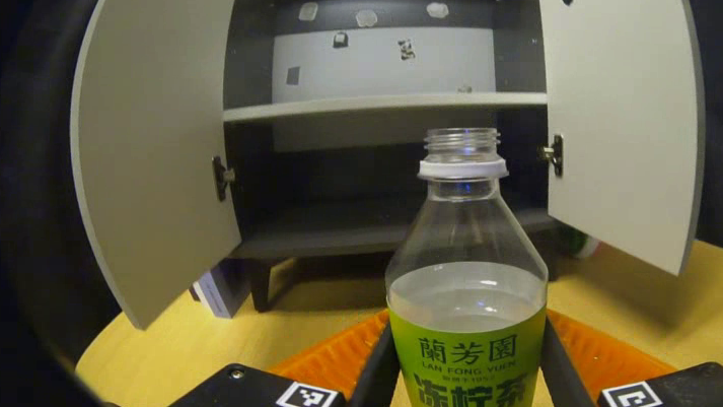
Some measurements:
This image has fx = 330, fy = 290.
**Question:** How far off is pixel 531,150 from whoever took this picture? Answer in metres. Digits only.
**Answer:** 0.441

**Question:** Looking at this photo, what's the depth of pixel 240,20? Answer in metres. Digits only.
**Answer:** 0.417

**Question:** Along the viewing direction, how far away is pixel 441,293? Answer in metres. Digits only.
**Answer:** 0.101

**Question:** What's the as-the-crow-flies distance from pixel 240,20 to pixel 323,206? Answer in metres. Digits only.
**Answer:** 0.393

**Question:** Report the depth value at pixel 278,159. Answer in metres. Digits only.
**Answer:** 0.648

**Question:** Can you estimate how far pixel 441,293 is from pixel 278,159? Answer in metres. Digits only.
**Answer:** 0.596

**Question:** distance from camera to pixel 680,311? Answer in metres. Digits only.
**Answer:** 0.256

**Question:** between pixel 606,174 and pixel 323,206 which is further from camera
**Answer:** pixel 323,206

